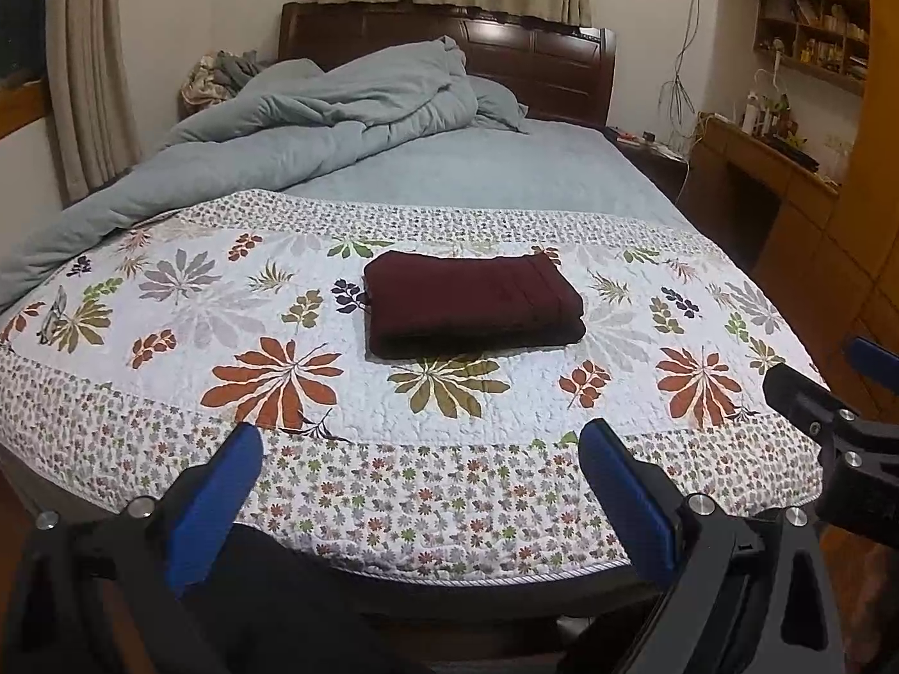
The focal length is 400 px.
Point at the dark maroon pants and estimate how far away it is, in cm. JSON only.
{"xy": [472, 302], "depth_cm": 55.2}
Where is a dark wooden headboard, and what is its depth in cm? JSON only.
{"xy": [536, 61], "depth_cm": 170.9}
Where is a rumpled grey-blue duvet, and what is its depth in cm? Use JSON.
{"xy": [306, 131], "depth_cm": 108.1}
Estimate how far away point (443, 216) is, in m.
0.900
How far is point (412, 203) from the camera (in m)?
0.953
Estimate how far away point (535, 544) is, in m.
0.343
